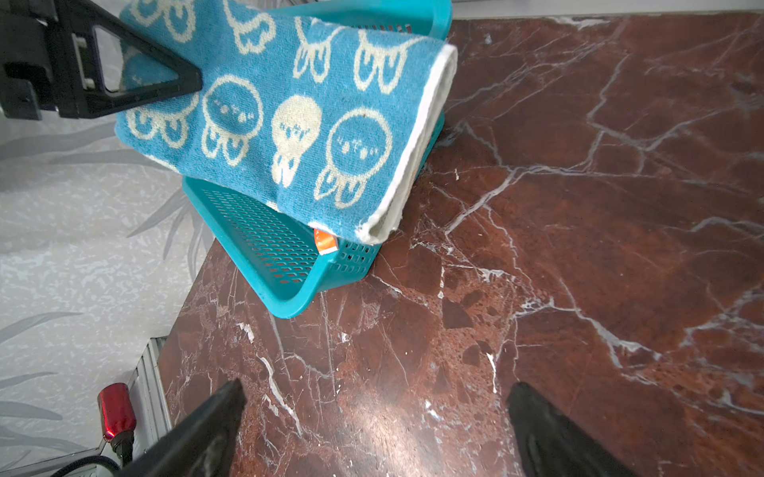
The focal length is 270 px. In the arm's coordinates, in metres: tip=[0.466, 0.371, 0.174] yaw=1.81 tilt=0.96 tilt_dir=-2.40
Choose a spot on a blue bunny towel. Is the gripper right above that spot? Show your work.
Blue bunny towel: at (306, 125)
Spot straight below the gripper: (482, 362)
Error right in the picture ~ -0.077 m
Error up in the picture ~ 0.166 m
Picture right, in the arm's axes = (cos(yaw), sin(yaw)) = (cos(1.81), sin(1.81)) = (-0.237, 0.972)
Picture up, in the arm's axes = (-sin(yaw), cos(yaw)) = (-0.972, -0.237)
Move = error right * picture right + error up * picture up = -0.077 * (-0.237, 0.972) + 0.166 * (-0.972, -0.237) = (-0.143, -0.114) m
Goal = tip + move = (0.466, 0.371) + (-0.143, -0.114) = (0.323, 0.257) m
Length of the move = sqrt((-0.143)**2 + (-0.114)**2) = 0.183 m
Lined up (within 0.02 m)? 0.183 >= 0.02, so no
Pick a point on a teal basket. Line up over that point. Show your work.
Teal basket: at (269, 244)
Spot straight below the gripper: (482, 362)
Error right in the picture ~ -0.201 m
Error up in the picture ~ 0.115 m
Picture right, in the arm's axes = (cos(yaw), sin(yaw)) = (cos(1.81), sin(1.81)) = (-0.237, 0.972)
Picture up, in the arm's axes = (-sin(yaw), cos(yaw)) = (-0.972, -0.237)
Move = error right * picture right + error up * picture up = -0.201 * (-0.237, 0.972) + 0.115 * (-0.972, -0.237) = (-0.064, -0.223) m
Goal = tip + move = (0.466, 0.371) + (-0.064, -0.223) = (0.402, 0.148) m
Length of the move = sqrt((-0.064)**2 + (-0.223)**2) = 0.232 m
Lined up to begin with (within 0.02 m)? 0.232 >= 0.02, so no
